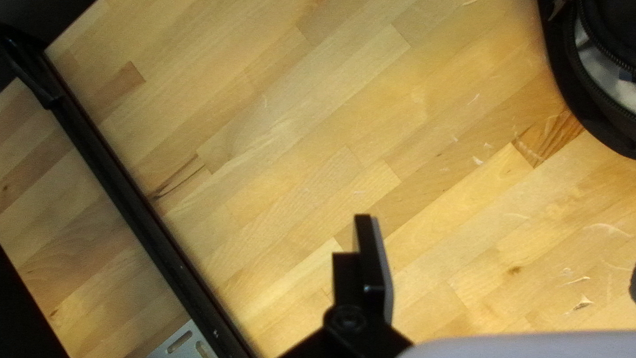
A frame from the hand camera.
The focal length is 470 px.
Estimate how far the surface at (600,132) lies from the surface at (329,183) in the physical scene. [inches]
8.3 in
Estimate how far the surface at (273,232) lies from the surface at (82,241) in the physical scene. [inches]
7.5 in
Estimate how far the surface at (227,218) lies from the surface at (205,251) in the physical scene. [inches]
1.4 in
What depth does the camera see the surface at (82,241) at, in inches?
17.6 in
Range to the surface at (329,183), in inches?
15.9 in
How far is the surface at (205,251) from me, looking through this camera, in inches?
16.6 in
Less than 3 in from the camera: is that where the surface at (385,270) is? Yes or no?
no
